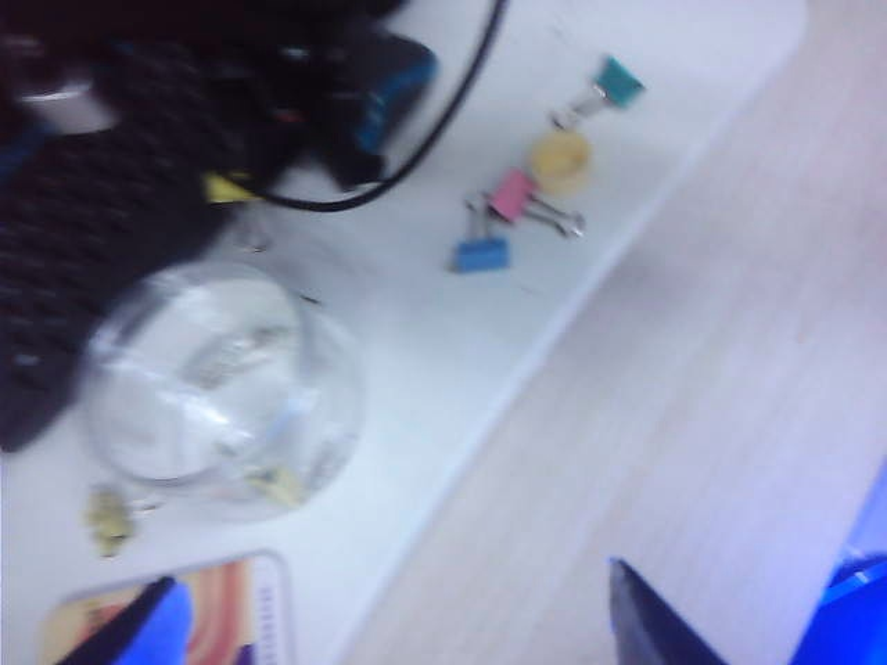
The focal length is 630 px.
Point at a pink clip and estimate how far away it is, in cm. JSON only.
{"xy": [509, 200], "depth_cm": 32.7}
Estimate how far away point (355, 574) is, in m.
0.270
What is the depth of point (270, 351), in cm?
32.5
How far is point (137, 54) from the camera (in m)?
0.396
